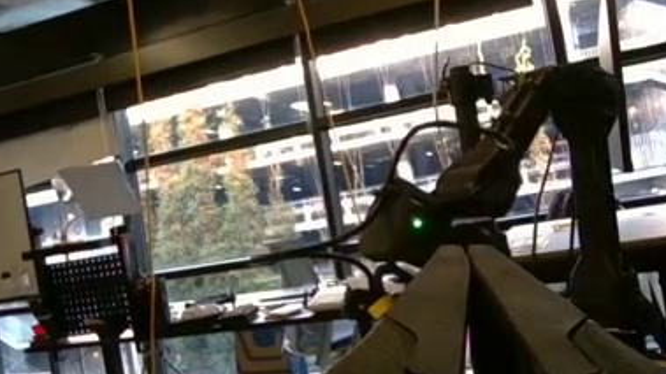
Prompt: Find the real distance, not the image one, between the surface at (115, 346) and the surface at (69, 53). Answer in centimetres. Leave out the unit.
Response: 209

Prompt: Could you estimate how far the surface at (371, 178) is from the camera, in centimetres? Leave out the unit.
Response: 323

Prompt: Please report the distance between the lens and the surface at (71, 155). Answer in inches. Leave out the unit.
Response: 150

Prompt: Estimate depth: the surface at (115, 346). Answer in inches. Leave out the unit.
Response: 97

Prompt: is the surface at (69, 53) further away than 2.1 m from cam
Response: Yes.

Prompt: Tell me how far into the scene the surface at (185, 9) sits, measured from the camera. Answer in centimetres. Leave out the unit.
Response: 345

